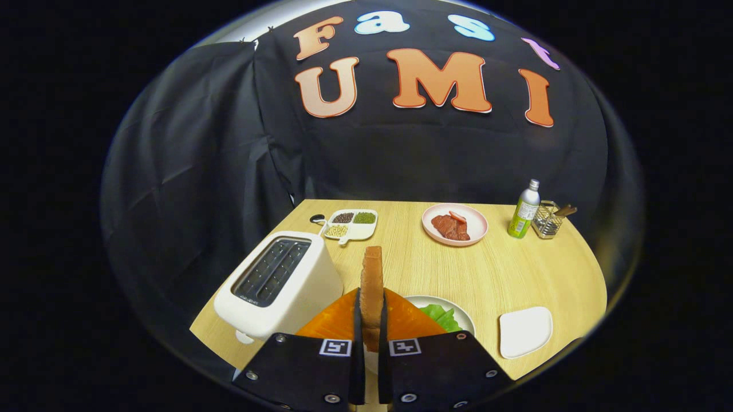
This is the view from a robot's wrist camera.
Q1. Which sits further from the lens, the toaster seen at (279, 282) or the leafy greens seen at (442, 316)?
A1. The leafy greens

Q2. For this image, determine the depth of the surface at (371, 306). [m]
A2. 0.103 m

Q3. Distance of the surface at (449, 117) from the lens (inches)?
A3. 22.2 in

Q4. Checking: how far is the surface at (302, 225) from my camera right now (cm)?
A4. 61.2 cm

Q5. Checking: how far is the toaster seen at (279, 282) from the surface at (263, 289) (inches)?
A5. 1.0 in

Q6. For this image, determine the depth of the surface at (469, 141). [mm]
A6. 588 mm

